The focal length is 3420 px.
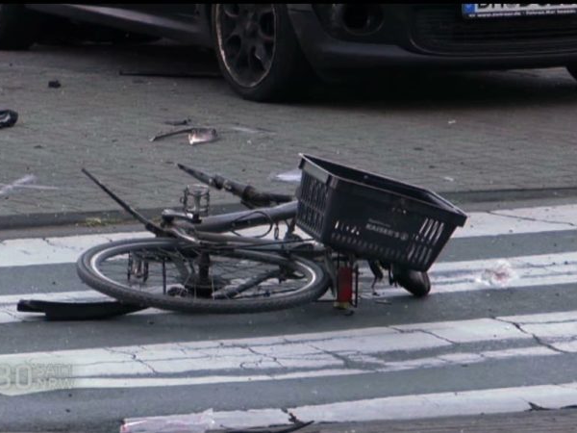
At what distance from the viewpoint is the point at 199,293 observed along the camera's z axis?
42.7 ft

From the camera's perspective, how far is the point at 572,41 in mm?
21463

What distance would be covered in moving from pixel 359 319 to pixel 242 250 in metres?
0.54

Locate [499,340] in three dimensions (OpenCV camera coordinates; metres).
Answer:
(0.78, 0.46, 12.71)

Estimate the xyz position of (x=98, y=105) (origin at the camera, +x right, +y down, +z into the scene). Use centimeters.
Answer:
(-123, -72, 2217)

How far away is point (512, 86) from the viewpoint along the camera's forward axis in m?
24.1

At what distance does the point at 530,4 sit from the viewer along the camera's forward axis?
2099 cm

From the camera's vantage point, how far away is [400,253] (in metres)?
13.0

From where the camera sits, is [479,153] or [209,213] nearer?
[209,213]

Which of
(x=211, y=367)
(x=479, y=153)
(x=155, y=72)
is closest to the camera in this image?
(x=211, y=367)

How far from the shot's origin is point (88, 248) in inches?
581

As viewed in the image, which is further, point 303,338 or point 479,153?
point 479,153

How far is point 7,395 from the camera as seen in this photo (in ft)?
36.8

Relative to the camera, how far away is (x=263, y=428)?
34.9 feet

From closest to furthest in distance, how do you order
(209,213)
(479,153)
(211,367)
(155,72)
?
(211,367) < (209,213) < (479,153) < (155,72)

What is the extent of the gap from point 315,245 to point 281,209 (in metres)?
0.57

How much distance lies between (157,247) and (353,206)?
2.93ft

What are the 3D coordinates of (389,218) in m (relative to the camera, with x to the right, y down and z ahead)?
(0.38, 0.01, 12.88)

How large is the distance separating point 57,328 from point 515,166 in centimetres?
630

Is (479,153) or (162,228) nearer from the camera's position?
(162,228)

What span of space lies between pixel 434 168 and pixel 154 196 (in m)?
2.04

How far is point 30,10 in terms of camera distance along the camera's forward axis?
87.7ft

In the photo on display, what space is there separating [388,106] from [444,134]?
1877mm
